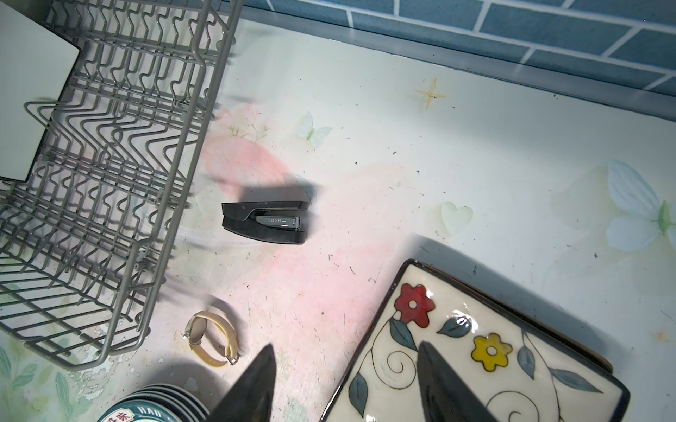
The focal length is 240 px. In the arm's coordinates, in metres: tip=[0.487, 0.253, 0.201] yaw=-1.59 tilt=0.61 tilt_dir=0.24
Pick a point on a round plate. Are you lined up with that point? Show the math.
Round plate: at (125, 409)
Going straight down, the gripper lands at: (370, 285)
Error right in the picture: about -0.283 m
Error up in the picture: about -0.137 m
Picture right, in the arm's axes = (cos(yaw), sin(yaw)) = (cos(-1.59), sin(-1.59)) = (-0.019, -1.000)
Picture up, in the arm's axes = (-sin(yaw), cos(yaw)) = (1.000, -0.019)
Move = error right * picture right + error up * picture up = -0.283 * (-0.019, -1.000) + (-0.137) * (1.000, -0.019) = (-0.132, 0.286) m
Goal = tip + move = (0.487, 0.253) + (-0.132, 0.286) = (0.355, 0.539) m
Length of the move = sqrt((-0.132)^2 + 0.286^2) = 0.315 m
Lined up (within 0.02 m)? 0.315 >= 0.02, so no
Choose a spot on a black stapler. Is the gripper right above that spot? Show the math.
Black stapler: at (266, 222)
Going straight down, the gripper lands at: (370, 285)
Error right in the picture: about -0.119 m
Error up in the picture: about 0.067 m
Picture right, in the arm's axes = (cos(yaw), sin(yaw)) = (cos(-1.59), sin(-1.59)) = (-0.019, -1.000)
Picture up, in the arm's axes = (-sin(yaw), cos(yaw)) = (1.000, -0.019)
Move = error right * picture right + error up * picture up = -0.119 * (-0.019, -1.000) + 0.067 * (1.000, -0.019) = (0.069, 0.118) m
Goal = tip + move = (0.487, 0.253) + (0.069, 0.118) = (0.556, 0.371) m
Length of the move = sqrt(0.069^2 + 0.118^2) = 0.137 m
Lined up (within 0.02 m)? 0.137 >= 0.02, so no
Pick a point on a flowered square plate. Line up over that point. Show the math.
Flowered square plate: at (529, 372)
Going straight down, the gripper lands at: (370, 285)
Error right in the picture: about 0.147 m
Error up in the picture: about -0.066 m
Picture right, in the arm's axes = (cos(yaw), sin(yaw)) = (cos(-1.59), sin(-1.59)) = (-0.019, -1.000)
Picture up, in the arm's axes = (-sin(yaw), cos(yaw)) = (1.000, -0.019)
Move = error right * picture right + error up * picture up = 0.147 * (-0.019, -1.000) + (-0.066) * (1.000, -0.019) = (-0.069, -0.146) m
Goal = tip + move = (0.487, 0.253) + (-0.069, -0.146) = (0.418, 0.107) m
Length of the move = sqrt((-0.069)^2 + (-0.146)^2) = 0.161 m
Lined up before the move (within 0.02 m)? 0.161 >= 0.02, so no
